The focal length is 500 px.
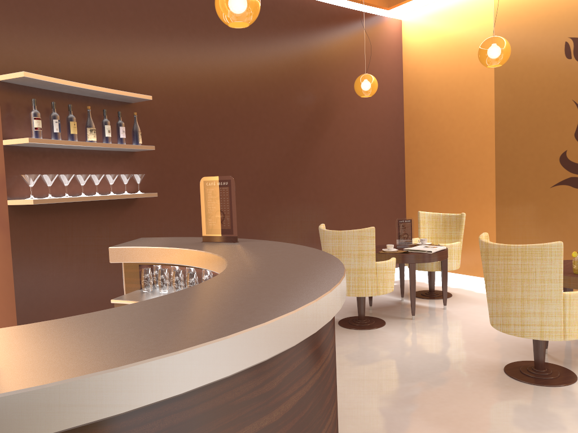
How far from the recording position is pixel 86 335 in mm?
1250

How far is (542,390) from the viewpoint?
3350mm

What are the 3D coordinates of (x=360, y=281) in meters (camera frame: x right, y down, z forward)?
(0.68, 0.61, 4.71)

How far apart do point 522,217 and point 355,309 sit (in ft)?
7.81

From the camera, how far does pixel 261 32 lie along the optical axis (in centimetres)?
592

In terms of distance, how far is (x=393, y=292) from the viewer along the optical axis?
251 inches

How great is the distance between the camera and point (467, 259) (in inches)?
267

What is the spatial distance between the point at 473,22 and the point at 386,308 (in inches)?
152

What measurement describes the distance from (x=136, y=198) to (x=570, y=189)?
15.3 feet

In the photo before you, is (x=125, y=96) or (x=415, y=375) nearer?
(x=415, y=375)

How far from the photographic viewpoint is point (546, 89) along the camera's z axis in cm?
574

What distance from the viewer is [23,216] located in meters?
3.65

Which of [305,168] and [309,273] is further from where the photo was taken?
[305,168]

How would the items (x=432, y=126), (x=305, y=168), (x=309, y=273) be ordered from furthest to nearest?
(x=432, y=126) > (x=305, y=168) > (x=309, y=273)

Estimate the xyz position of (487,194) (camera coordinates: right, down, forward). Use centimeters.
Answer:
(257, -29, 646)

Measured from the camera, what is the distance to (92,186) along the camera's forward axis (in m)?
4.23

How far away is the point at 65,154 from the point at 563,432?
3.92 meters

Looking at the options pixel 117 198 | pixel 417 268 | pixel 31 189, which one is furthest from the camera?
pixel 417 268

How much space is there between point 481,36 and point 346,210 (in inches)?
111

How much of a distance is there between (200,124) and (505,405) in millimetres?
3821

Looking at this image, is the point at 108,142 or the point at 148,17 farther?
the point at 148,17

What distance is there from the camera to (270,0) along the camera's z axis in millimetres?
6009

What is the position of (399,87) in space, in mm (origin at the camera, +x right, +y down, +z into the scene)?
(1646, -1924, 7465)
